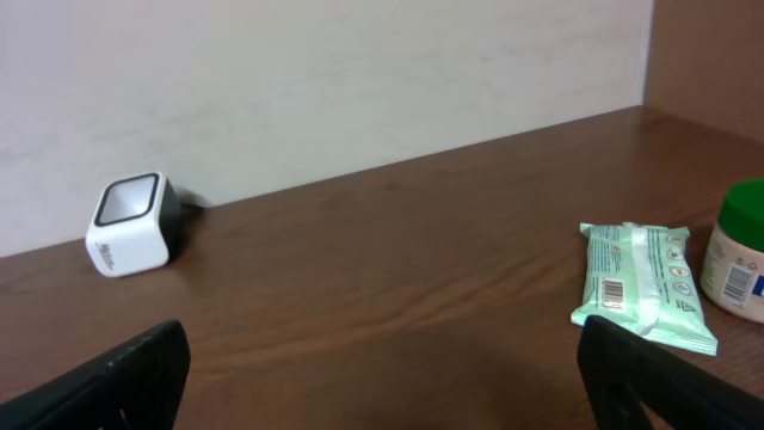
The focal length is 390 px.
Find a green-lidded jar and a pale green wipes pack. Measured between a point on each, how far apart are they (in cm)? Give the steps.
Green-lidded jar: at (738, 252), depth ≈ 26.1 cm
Pale green wipes pack: at (641, 284), depth ≈ 29.1 cm
Difference in the image plane ≈ 5.3 cm
Depth difference = 29.1 − 26.1 = 3.0 cm
Straight-line distance = √(difference in the image plane² + depth difference²) = √(5.3² + 3.0²) = 6.1 cm
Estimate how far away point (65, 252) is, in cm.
56.6
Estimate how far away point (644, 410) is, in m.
0.078
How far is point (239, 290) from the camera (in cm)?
41.2
